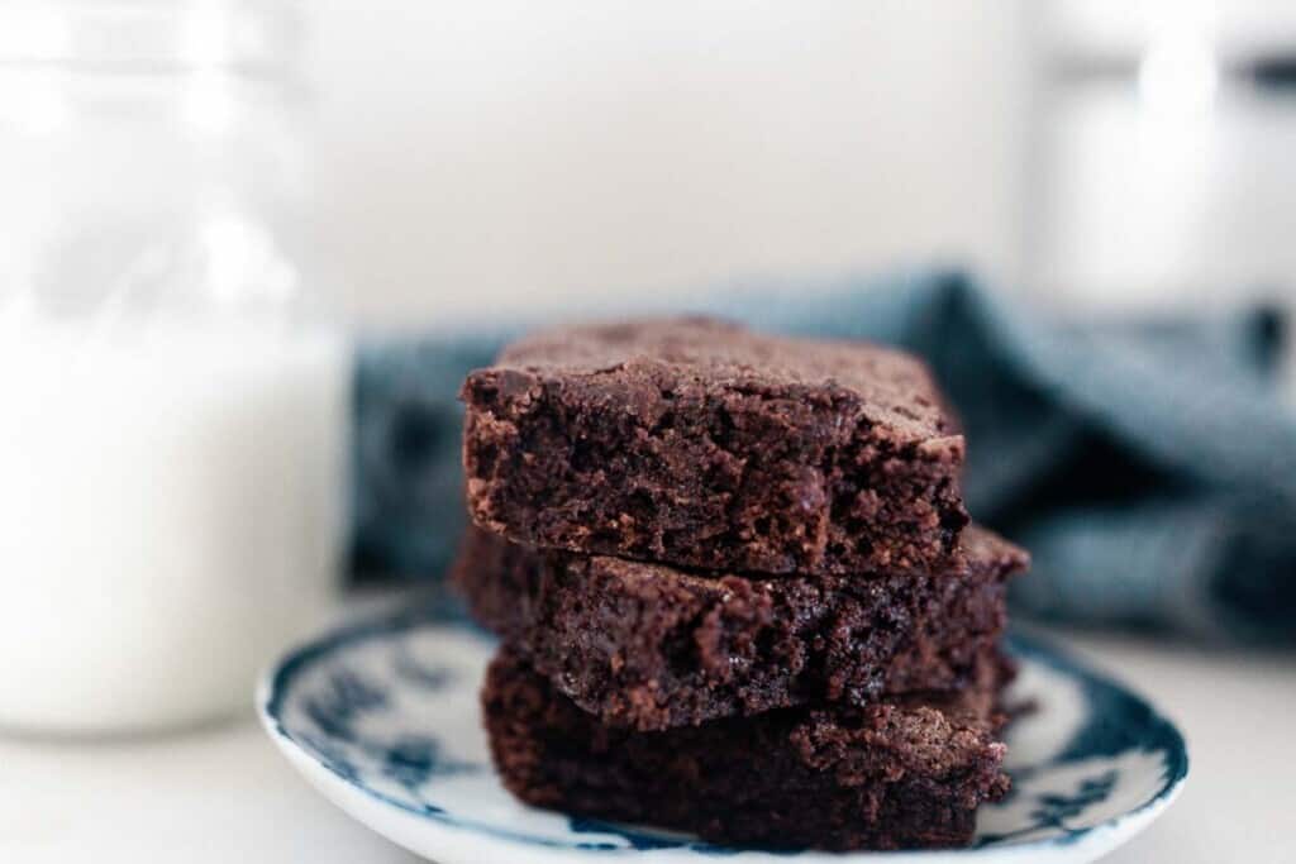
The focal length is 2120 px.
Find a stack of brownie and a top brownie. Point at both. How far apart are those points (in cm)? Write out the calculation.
Stack of brownie: at (734, 587), depth ≈ 26.8 cm
Top brownie: at (714, 449), depth ≈ 27.2 cm
Difference across the image ≈ 1.8 cm
Depth difference = 27.2 − 26.8 = 0.4 cm
Total distance = √(difference across the image² + depth difference²) = √(1.8² + 0.4²) = 1.8 cm
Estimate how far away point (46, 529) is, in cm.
31.6
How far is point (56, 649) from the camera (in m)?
0.319
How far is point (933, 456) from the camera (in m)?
0.272
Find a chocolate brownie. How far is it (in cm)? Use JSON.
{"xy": [733, 629], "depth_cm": 26.7}
